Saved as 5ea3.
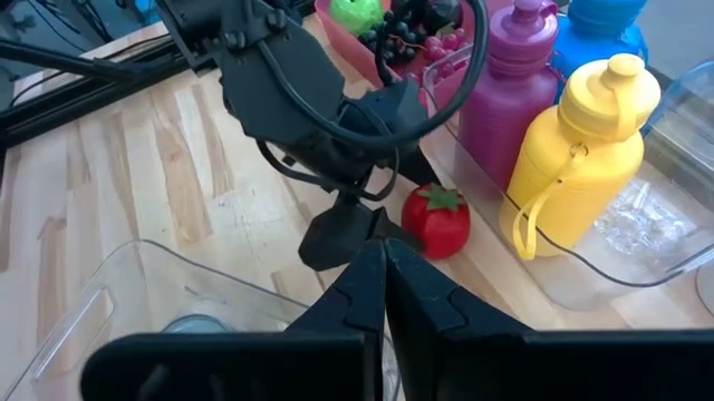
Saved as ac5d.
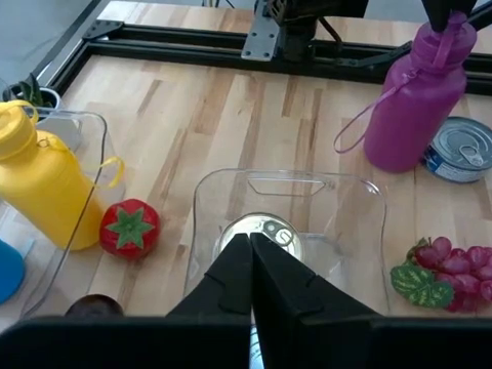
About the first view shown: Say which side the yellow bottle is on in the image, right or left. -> right
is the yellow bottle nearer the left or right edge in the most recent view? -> left
